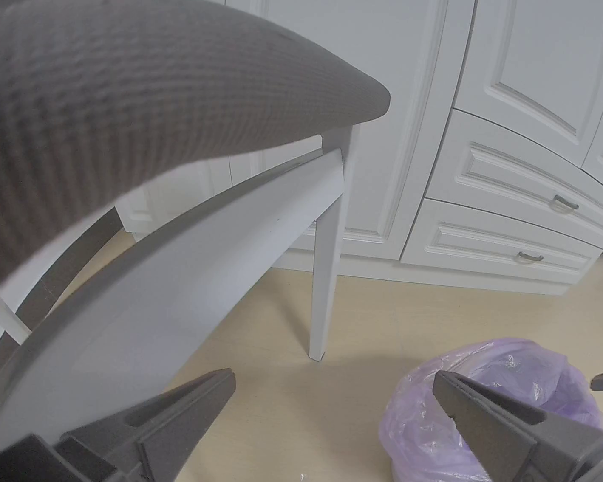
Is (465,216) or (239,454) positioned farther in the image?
(465,216)

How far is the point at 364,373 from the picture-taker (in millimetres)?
372

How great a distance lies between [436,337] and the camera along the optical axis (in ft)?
1.396

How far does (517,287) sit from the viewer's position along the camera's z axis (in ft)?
1.651

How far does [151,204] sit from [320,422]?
0.524 m

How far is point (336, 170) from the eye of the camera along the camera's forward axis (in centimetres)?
17.0

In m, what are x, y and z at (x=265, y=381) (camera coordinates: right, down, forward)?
(-0.074, 0.259, 0.364)

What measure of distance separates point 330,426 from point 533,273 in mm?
732

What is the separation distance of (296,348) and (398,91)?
0.515 meters

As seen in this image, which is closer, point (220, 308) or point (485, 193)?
point (220, 308)

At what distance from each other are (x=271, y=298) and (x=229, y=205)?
18.71 inches

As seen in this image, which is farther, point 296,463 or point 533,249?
point 533,249

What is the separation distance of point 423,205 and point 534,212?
1.017ft

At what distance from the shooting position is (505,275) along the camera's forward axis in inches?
19.15

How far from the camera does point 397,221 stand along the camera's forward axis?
1.491 ft

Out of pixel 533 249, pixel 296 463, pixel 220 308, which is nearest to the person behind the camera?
pixel 220 308

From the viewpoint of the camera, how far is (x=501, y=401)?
0.124ft

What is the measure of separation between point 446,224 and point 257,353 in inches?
19.69

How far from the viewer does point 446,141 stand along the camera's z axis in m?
0.336

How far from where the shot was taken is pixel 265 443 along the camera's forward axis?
271mm

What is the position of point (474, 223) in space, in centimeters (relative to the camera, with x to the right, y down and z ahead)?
(39.6, -5.0, 41.6)

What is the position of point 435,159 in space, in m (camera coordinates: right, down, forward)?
(0.250, -0.162, 0.365)

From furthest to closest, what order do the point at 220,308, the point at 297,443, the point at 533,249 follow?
the point at 533,249, the point at 297,443, the point at 220,308
